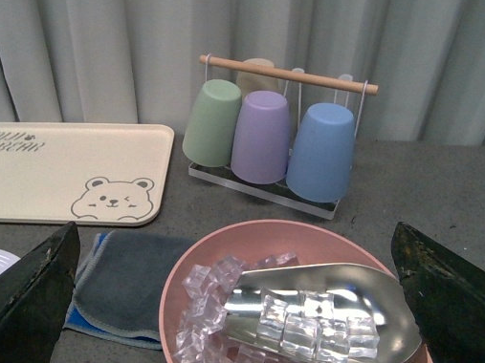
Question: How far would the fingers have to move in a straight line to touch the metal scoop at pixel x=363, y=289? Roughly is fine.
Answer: 10 inches

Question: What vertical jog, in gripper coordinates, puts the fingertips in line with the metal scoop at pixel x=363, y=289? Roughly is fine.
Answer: down: 7 inches

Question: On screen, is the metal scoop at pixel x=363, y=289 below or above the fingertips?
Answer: below

